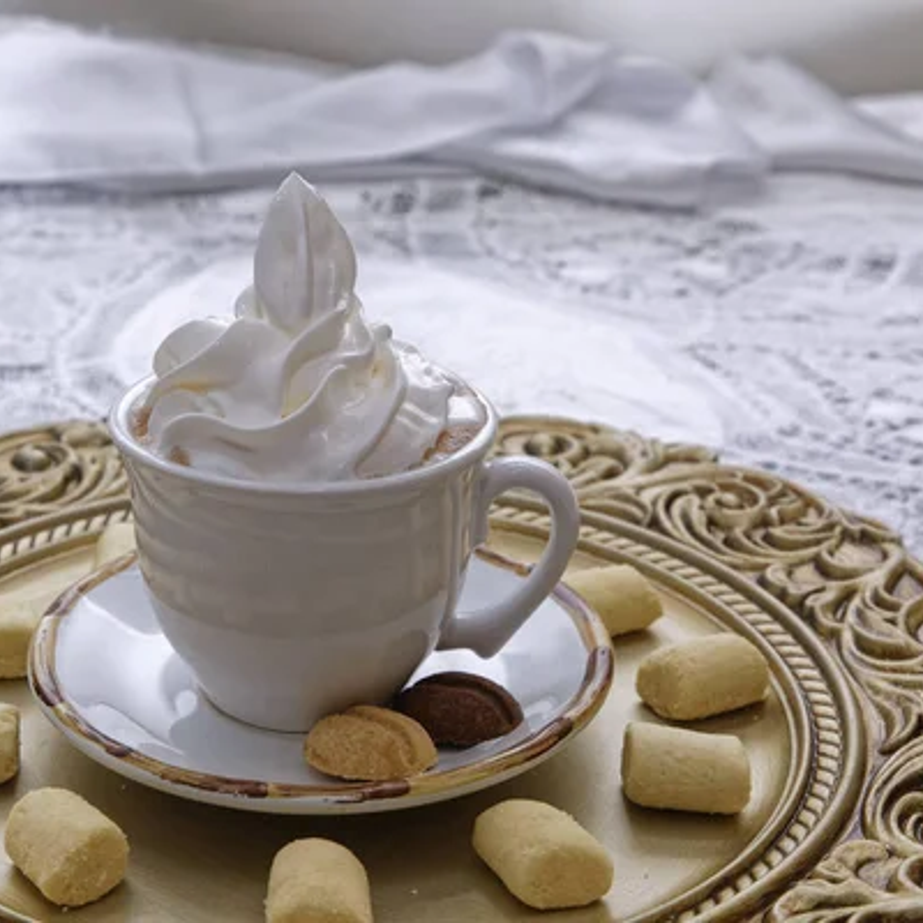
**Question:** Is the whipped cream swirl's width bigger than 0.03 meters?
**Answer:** yes

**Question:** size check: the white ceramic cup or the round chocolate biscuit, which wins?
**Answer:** Comparing the white ceramic cup and the round chocolate biscuit, the one that measures more along its longest axis is the white ceramic cup.

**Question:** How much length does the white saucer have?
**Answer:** At its longest, the white saucer measures roughly 0.142 meters.

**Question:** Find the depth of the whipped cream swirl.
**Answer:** From the lens, the whipped cream swirl is about 0.618 meters away.

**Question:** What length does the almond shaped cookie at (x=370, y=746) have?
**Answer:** Along its longest axis, the almond shaped cookie at (x=370, y=746) measures 0.032 meters.

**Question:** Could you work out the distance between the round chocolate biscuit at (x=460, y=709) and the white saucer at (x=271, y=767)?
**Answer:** The distance separating the round chocolate biscuit at (x=460, y=709) and the white saucer at (x=271, y=767) is roughly 0.049 meters.

